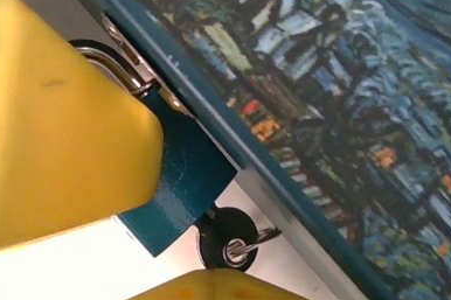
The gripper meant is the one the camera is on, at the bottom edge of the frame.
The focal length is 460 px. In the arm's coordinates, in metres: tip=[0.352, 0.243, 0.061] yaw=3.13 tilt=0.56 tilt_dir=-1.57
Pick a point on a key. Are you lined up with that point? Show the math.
Key: pixel (226, 244)
Going straight down, the gripper lands at: (215, 266)
Gap right in the image ~ 0.002 m
Gap up in the image ~ 0.005 m
Image right, in the arm's axes = (cos(yaw), sin(yaw)) = (cos(3.13), sin(3.13)) = (-1.000, 0.012)
Image up, in the arm's axes = (-sin(yaw), cos(yaw)) = (-0.012, -1.000)
Move = gap right * image right + gap up * image up = 0.002 * (-1.000, 0.012) + 0.005 * (-0.012, -1.000) = (-0.002, -0.005) m
New position = tip + move = (0.352, 0.243) + (-0.002, -0.005) = (0.350, 0.238) m
Length of the move = sqrt((-0.002)**2 + (-0.005)**2) = 0.005 m
Lined up (within 0.02 m)? 0.005 < 0.02, so yes
